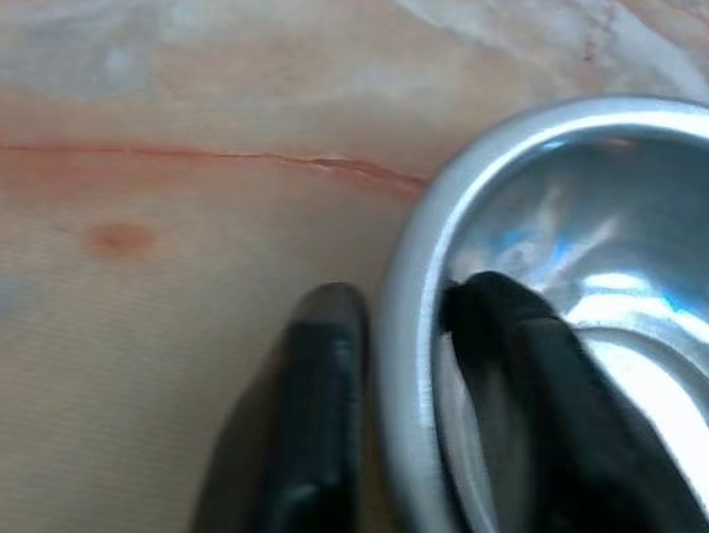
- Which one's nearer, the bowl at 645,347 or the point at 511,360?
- the point at 511,360
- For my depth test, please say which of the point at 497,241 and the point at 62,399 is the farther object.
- the point at 497,241
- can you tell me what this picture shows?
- two black gripper fingers are at the rim of a shiny metal bowl on a beige and pinkish surface with a reddish line across it.
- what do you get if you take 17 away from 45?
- 45 minus 17 is 28.
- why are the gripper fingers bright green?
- they aren't green, the gripper fingers are black.
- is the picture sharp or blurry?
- fairly blurry
